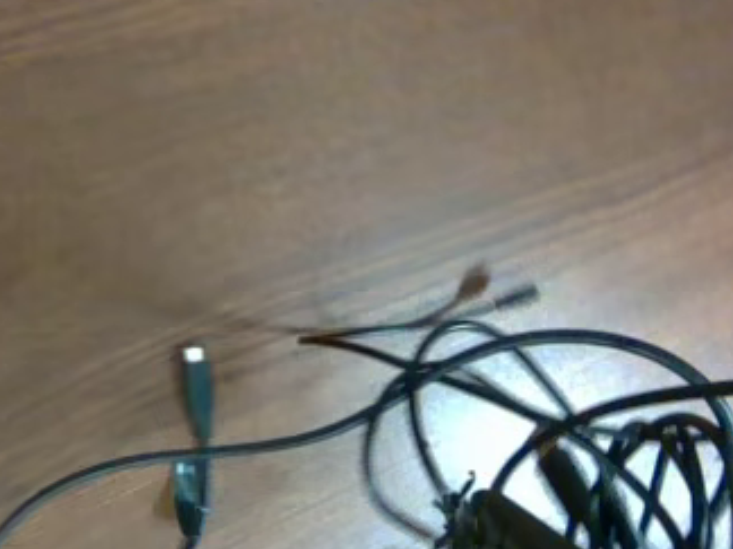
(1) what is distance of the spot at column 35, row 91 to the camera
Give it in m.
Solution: 0.292
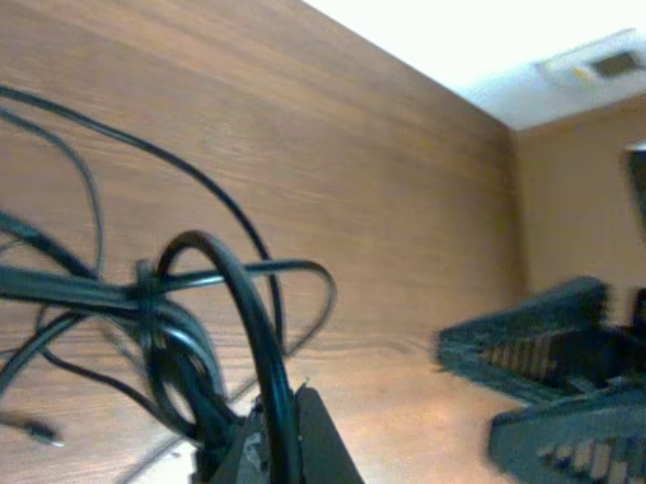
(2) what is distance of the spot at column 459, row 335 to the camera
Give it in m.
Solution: 0.219
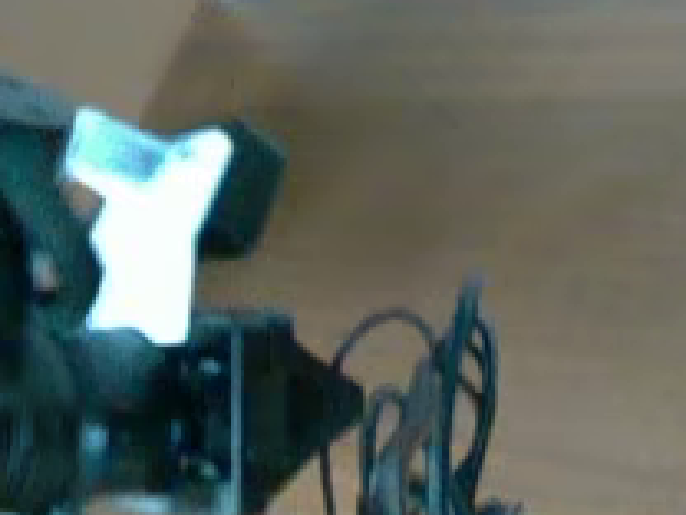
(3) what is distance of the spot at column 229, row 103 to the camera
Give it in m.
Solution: 0.996
